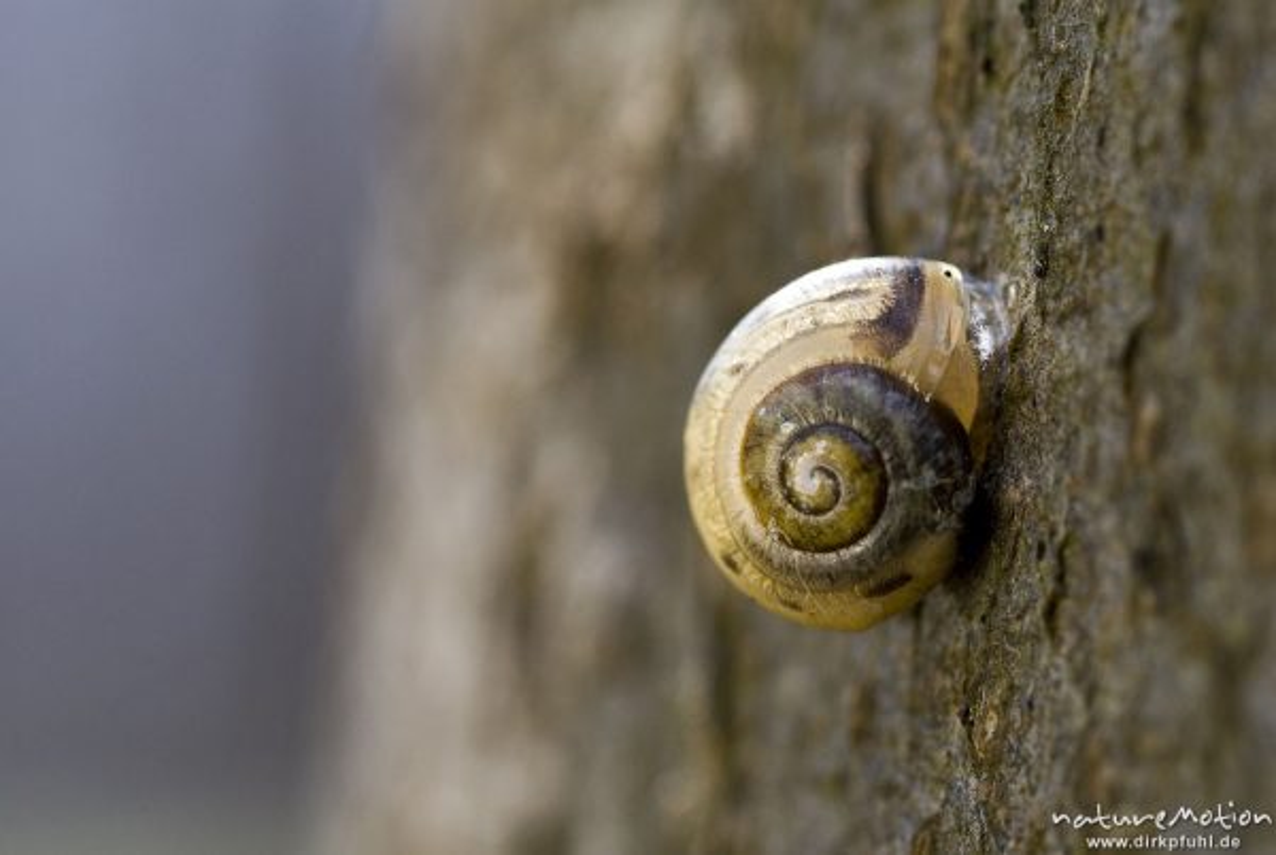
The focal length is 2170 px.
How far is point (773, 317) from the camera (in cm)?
10.0
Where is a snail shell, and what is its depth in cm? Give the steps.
Location: (843, 437)
Edge pixels: (775, 611), (915, 262)
Size in pixels = √((915 - 775)² + (611 - 262)²) = 376 px
Actual size ≈ 1.7 cm
Distance from the camera = focal length · actual size / size in pixels = 2170 · 1.7 / 376 = 9.8 cm
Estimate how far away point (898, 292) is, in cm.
9.8
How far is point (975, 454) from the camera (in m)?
0.10
